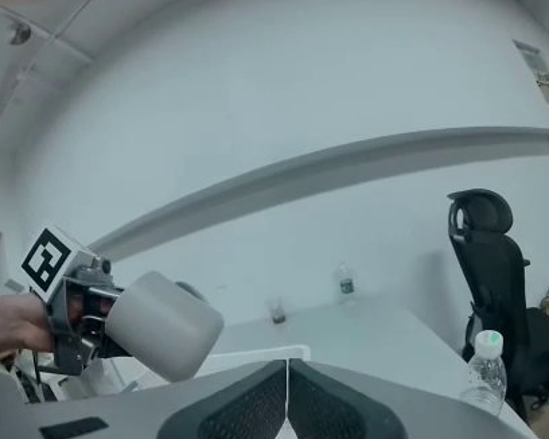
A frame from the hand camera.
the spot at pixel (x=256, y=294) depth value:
1.05 m
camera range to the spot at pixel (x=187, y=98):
1.03 m
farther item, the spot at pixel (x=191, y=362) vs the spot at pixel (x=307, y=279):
the spot at pixel (x=307, y=279)
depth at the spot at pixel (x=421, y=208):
0.94 m
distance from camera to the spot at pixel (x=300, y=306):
1.00 m
